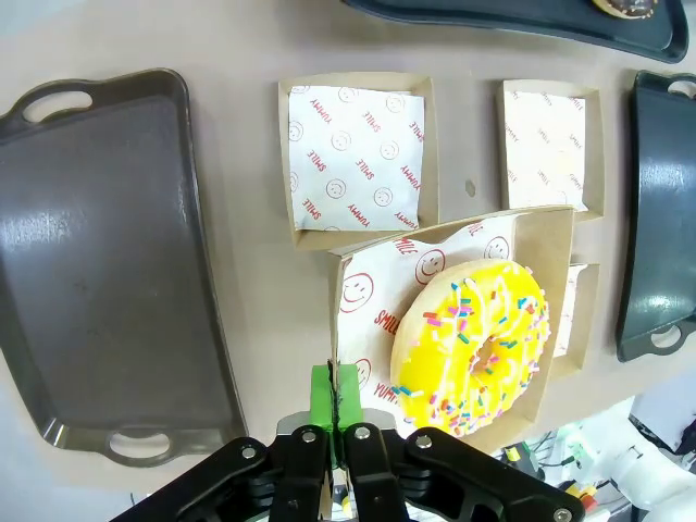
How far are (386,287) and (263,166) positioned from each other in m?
0.224

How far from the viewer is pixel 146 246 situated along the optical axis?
336mm

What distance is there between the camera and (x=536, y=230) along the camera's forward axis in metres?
0.178

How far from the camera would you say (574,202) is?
0.389 metres

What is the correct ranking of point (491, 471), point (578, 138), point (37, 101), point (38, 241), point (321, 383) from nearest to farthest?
1. point (491, 471)
2. point (321, 383)
3. point (37, 101)
4. point (38, 241)
5. point (578, 138)

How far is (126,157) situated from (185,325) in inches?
6.75

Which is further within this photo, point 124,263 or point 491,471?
point 124,263

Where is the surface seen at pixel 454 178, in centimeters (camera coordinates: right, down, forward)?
(10.3, -8.4, 36.6)

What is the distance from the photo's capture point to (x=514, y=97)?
0.346 meters

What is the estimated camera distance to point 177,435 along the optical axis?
394 millimetres

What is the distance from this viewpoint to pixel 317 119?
0.332 m

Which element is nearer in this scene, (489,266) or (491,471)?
(491,471)

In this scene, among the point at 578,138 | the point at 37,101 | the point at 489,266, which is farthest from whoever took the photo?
the point at 578,138

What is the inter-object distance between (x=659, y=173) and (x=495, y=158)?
269mm

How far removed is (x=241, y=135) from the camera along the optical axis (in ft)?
1.071

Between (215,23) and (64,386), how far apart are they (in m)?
0.423

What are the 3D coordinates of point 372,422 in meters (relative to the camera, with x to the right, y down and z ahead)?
(0.007, 0.047, 0.113)

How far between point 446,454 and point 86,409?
455 millimetres

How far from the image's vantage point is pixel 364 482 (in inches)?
3.27

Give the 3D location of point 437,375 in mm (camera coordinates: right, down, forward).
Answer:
(39, 47, 162)

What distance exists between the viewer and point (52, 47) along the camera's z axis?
0.875 ft

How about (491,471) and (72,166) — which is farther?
(72,166)

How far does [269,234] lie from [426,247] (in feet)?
0.730
